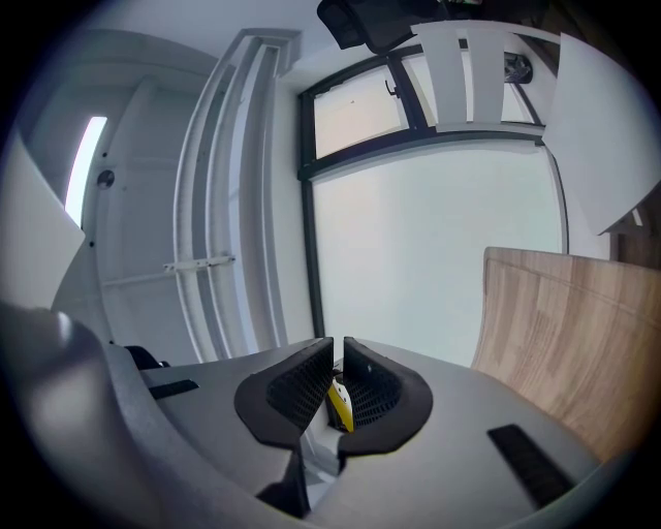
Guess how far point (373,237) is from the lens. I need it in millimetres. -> 964 mm from the camera.
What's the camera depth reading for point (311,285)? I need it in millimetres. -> About 1209 mm.
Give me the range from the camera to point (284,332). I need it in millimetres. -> About 1012 mm.
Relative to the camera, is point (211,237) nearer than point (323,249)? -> yes
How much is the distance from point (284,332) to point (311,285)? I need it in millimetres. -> The distance is about 401 mm.
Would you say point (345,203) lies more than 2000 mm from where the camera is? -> no
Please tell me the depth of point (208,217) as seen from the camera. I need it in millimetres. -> Maybe 760 mm.
